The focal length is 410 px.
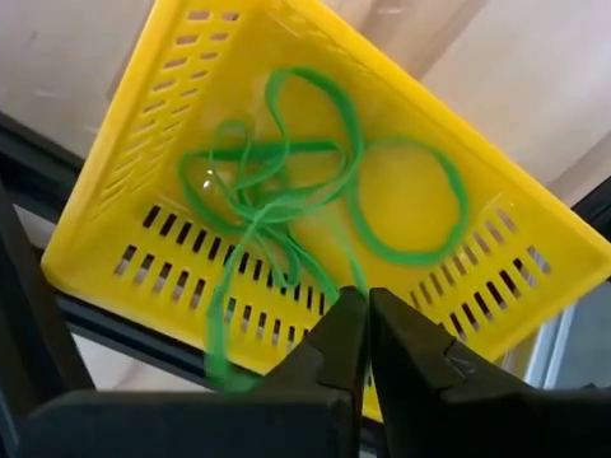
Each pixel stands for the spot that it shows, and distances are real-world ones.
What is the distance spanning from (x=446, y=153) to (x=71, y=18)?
144 mm

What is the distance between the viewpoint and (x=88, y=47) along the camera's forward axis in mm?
150

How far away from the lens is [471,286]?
172 millimetres

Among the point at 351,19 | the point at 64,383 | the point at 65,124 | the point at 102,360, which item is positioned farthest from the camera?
the point at 102,360

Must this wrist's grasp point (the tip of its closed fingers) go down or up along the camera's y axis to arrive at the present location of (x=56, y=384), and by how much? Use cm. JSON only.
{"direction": "down", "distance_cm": 2.1}

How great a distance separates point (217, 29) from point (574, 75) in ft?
0.44

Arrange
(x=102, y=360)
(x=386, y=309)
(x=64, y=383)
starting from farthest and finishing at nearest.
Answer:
(x=102, y=360), (x=64, y=383), (x=386, y=309)

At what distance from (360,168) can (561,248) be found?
82 millimetres

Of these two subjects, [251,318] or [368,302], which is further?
[251,318]

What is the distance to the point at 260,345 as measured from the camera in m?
0.17

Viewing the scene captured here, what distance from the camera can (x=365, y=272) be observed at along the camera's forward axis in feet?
0.66

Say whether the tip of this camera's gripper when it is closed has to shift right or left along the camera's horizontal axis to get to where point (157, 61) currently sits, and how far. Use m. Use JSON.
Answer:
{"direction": "left", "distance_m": 0.052}

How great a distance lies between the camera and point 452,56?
0.15 meters

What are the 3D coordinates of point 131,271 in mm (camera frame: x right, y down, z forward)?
(-62, 15, 150)

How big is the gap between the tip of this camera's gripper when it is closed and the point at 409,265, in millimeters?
94

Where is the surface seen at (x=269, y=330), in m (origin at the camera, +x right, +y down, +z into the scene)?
(-0.015, 0.042, 0.174)

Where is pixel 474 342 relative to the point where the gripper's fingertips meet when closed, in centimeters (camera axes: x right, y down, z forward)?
(5.1, 2.6, 5.3)

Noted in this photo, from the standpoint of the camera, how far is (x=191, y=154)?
0.17 metres

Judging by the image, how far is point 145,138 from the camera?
128 millimetres

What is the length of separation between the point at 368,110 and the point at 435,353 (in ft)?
0.37

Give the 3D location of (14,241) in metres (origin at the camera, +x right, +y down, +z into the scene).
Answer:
(-0.087, 0.004, 0.129)

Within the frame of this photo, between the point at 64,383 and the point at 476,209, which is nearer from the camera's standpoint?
the point at 64,383

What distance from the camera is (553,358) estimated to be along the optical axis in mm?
169

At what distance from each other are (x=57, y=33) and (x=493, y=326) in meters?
0.19

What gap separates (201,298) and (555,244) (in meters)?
0.13

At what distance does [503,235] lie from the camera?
167mm

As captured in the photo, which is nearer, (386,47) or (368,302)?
(368,302)
